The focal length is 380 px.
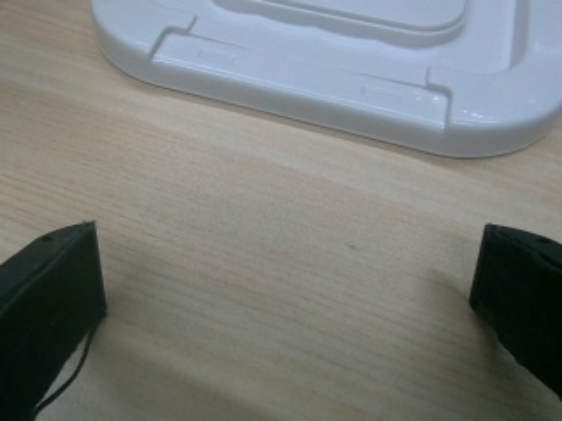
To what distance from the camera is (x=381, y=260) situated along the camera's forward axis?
104mm

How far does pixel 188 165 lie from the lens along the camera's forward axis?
0.372 feet

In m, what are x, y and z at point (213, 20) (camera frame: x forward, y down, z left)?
(0.131, -0.066, 0.024)

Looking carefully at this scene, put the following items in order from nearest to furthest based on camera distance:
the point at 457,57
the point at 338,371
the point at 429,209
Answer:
the point at 338,371, the point at 429,209, the point at 457,57

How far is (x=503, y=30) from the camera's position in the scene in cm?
14.0

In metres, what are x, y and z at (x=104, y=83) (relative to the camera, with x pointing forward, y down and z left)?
(0.127, -0.044, 0.061)

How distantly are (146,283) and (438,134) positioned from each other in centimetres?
9.2

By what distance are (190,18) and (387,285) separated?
0.106 m

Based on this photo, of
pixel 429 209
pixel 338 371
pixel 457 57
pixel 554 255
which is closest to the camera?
pixel 554 255

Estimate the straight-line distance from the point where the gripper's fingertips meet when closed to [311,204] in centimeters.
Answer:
1.2

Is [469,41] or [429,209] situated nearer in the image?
[429,209]

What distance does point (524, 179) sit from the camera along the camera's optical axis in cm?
11.8

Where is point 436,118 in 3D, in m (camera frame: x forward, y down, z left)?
(0.114, -0.027, -0.045)

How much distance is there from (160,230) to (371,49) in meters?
0.091

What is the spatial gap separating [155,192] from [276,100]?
47 millimetres

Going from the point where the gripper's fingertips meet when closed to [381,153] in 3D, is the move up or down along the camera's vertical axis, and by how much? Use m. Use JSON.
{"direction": "up", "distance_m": 0.024}

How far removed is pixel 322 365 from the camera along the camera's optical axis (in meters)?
0.090

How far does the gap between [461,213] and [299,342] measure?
59mm

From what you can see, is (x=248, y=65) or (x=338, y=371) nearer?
(x=338, y=371)

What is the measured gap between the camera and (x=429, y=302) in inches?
3.91

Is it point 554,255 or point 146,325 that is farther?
point 146,325

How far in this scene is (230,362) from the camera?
89 mm

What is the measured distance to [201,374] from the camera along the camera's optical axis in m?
0.087

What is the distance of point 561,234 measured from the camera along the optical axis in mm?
111

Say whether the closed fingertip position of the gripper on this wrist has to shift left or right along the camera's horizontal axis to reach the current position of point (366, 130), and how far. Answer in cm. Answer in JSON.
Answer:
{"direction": "right", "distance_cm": 2.6}

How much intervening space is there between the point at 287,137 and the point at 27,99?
0.088m

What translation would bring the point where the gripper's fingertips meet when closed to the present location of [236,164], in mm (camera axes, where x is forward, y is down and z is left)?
(2, -20, 14)
